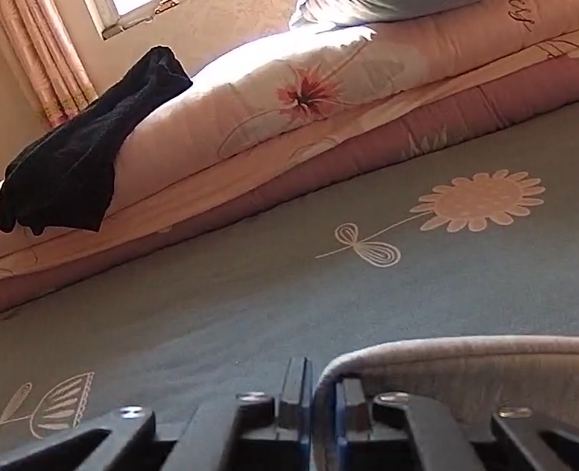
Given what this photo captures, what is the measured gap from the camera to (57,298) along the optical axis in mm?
837

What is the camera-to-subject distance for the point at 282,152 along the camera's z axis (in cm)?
77.1

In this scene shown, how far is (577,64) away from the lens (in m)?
0.71

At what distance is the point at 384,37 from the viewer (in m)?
0.73

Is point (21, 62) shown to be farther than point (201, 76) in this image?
Yes

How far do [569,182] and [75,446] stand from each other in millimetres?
580

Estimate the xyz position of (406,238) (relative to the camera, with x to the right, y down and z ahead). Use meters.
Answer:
(0.123, 0.003, 0.577)

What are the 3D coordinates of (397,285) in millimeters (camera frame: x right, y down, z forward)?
(100, 47, 508)

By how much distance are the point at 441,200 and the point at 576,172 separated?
16.0cm

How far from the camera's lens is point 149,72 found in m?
0.92

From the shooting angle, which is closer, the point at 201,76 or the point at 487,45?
the point at 487,45

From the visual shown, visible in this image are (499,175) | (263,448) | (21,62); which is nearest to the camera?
(263,448)

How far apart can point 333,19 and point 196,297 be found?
497 millimetres

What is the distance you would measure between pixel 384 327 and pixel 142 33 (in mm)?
2137

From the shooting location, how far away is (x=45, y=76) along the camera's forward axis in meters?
2.16

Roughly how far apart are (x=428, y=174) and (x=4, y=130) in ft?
7.05

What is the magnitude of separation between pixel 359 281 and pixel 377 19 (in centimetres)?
41.6

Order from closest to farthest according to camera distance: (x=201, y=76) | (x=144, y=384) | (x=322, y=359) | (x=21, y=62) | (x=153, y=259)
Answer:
(x=322, y=359) < (x=144, y=384) < (x=153, y=259) < (x=201, y=76) < (x=21, y=62)

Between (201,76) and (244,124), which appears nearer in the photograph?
(244,124)

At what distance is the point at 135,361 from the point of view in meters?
0.57

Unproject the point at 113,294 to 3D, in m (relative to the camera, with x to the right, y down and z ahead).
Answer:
(-0.250, 0.082, 0.761)

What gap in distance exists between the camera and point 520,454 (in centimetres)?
7.6

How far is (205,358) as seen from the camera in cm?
52.9
